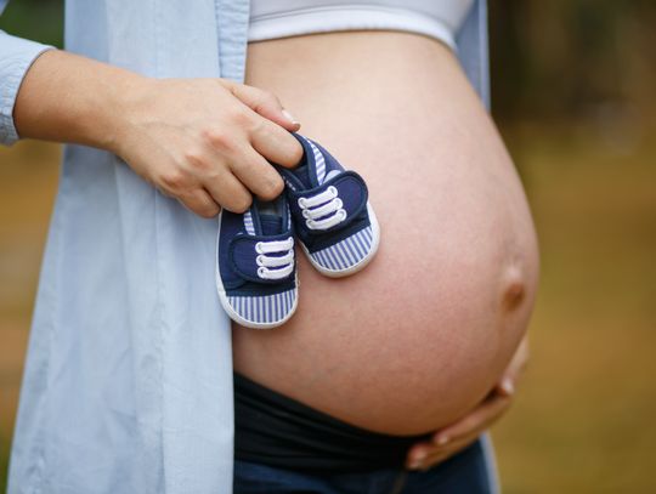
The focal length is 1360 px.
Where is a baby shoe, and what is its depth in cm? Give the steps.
Pixel: (331, 213)
Opposite edges: (298, 134), (355, 272)
Span in the image = sqrt((355 - 298)^2 + (272 - 134)^2) = 149 px
True span ≈ 9.5 cm
Depth = focal length * true span / span in the image = 1360 * 9.5 / 149 = 86.7 cm
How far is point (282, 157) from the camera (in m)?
0.842
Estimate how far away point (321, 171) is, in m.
0.864
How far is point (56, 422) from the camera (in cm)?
91.8
